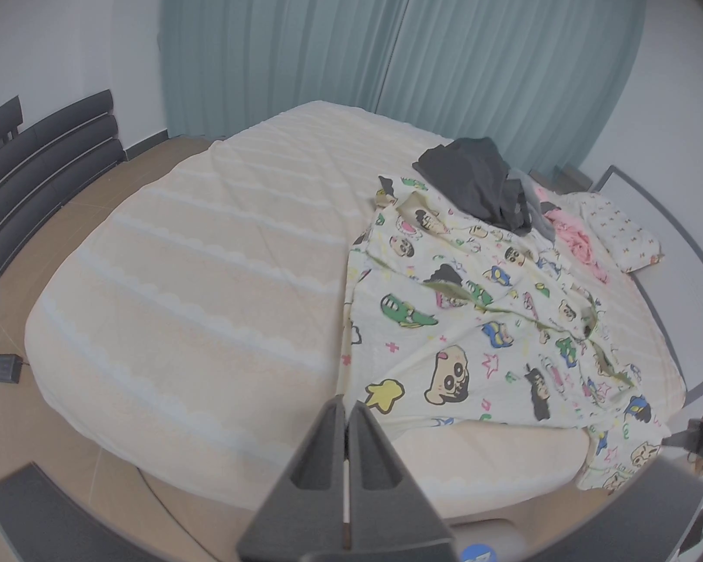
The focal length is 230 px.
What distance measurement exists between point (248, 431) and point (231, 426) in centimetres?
1.3

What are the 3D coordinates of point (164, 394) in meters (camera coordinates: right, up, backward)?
(-0.139, -0.085, -0.126)

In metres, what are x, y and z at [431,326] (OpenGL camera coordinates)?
(0.073, -0.042, -0.197)

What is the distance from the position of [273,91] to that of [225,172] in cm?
141.0

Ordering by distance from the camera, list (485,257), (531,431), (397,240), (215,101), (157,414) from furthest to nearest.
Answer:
(215,101)
(485,257)
(397,240)
(531,431)
(157,414)

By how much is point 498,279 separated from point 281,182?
1.242 feet

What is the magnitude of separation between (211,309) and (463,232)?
15.60 inches

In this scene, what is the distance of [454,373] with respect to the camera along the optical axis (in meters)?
0.170

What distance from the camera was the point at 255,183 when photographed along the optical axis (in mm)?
336

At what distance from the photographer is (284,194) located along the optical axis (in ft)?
1.075

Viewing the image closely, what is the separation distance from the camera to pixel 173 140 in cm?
138.0

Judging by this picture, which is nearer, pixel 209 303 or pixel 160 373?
pixel 160 373

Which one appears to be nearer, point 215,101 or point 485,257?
point 485,257

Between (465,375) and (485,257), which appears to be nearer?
(465,375)

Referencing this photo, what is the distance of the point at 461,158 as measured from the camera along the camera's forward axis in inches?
17.90

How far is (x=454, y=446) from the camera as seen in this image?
0.152 metres

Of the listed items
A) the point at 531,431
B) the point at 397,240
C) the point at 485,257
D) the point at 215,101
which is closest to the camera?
the point at 531,431

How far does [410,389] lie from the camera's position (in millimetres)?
155

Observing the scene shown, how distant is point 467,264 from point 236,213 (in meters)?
0.330

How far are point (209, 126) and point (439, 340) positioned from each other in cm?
210.8

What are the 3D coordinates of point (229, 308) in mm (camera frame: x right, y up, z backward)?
(-111, -24, -187)

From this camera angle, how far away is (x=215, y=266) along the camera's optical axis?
212 millimetres

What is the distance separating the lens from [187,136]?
55.64 inches
